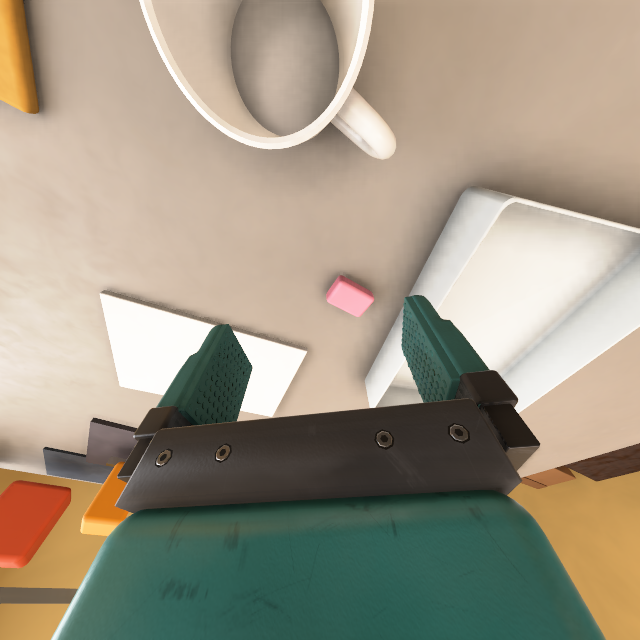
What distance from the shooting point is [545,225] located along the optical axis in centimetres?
20.5

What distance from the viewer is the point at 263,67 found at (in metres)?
0.143

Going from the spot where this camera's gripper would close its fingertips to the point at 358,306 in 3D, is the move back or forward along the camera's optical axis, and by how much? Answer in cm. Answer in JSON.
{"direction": "forward", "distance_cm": 11.0}

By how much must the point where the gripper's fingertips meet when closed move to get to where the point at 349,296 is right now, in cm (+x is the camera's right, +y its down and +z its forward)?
(3.1, -3.4, 10.3)

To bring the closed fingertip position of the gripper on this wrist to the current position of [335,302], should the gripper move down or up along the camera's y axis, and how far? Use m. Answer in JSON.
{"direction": "up", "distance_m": 0.028}

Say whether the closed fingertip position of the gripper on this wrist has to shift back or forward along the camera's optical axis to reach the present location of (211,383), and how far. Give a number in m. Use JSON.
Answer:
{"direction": "back", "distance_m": 0.029}

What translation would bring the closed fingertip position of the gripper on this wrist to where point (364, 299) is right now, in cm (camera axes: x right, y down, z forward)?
(4.7, -3.1, 10.5)

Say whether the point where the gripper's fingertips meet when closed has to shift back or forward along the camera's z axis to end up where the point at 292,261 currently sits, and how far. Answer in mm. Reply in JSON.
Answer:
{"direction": "forward", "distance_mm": 98}

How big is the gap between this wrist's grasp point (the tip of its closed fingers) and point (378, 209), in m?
0.138

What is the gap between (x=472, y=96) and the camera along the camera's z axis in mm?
155

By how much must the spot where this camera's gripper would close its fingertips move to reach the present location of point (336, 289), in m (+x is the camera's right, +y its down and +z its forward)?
(0.017, -0.041, 0.098)

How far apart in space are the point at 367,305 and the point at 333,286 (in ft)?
0.138

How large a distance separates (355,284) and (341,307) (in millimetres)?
28

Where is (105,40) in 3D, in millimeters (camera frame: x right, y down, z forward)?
(-133, -174, 139)

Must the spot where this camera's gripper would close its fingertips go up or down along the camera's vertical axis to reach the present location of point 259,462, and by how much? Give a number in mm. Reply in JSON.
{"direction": "down", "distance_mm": 27}

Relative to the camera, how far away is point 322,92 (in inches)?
5.89

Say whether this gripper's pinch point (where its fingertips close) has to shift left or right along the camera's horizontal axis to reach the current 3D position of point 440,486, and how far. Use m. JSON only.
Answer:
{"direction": "right", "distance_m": 0.026}

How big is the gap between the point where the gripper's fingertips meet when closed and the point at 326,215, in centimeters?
12.6

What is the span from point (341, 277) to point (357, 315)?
47 millimetres

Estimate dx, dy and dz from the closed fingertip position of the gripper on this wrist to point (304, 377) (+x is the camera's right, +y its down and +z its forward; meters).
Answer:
(-0.023, 0.079, 0.213)
